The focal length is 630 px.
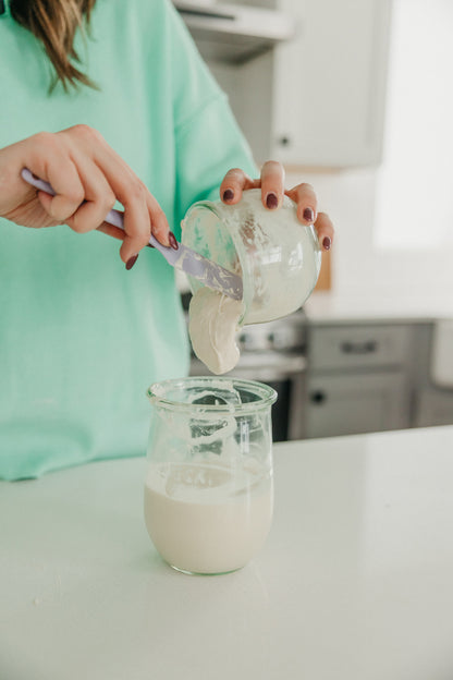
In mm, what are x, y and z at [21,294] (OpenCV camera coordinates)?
(-259, -57, 792)

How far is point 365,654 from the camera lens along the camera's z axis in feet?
1.36

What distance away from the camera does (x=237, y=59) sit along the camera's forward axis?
248 centimetres

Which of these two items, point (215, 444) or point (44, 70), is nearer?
point (215, 444)

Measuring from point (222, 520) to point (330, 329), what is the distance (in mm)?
1736

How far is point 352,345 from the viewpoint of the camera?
224cm

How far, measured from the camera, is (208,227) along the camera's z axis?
0.63 metres

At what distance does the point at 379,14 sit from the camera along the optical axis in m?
2.43

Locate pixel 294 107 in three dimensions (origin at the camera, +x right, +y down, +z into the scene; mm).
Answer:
(257, -879, 2375)

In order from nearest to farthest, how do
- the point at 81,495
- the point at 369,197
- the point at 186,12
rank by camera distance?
the point at 81,495
the point at 186,12
the point at 369,197

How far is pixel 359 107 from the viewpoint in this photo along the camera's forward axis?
248 centimetres

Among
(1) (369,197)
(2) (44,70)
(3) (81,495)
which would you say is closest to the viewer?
(3) (81,495)

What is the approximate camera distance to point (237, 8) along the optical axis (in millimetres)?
2074

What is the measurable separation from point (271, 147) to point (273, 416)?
101cm

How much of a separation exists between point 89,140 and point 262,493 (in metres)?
0.34

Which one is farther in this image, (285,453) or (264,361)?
(264,361)

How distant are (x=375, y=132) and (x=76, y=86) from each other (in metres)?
1.95

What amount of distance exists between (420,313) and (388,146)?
108 cm

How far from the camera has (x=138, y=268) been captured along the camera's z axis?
87 centimetres

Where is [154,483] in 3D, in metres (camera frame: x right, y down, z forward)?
(-0.06, 0.12, 0.53)

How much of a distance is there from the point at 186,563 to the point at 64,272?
45 centimetres

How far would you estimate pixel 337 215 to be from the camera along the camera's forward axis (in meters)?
2.87

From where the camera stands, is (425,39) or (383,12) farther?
(425,39)
